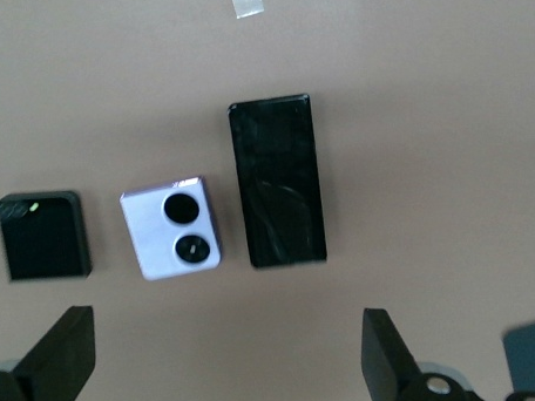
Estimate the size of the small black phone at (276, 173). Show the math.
True size ≈ 15.4 cm
Edges: (268, 100), (287, 264)
Size in pixels = sqrt((287 - 268)^2 + (264 - 100)^2) = 165 px
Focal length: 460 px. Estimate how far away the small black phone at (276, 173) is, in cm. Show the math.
Depth = focal length * true size / size in pixels = 460 * 15.4 / 165 = 42.9 cm
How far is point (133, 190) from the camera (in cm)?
42.3
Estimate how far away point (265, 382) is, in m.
0.466
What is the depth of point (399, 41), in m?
0.393
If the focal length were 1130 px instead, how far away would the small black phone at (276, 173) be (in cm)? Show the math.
Depth = focal length * true size / size in pixels = 1130 * 15.4 / 165 = 105.5 cm
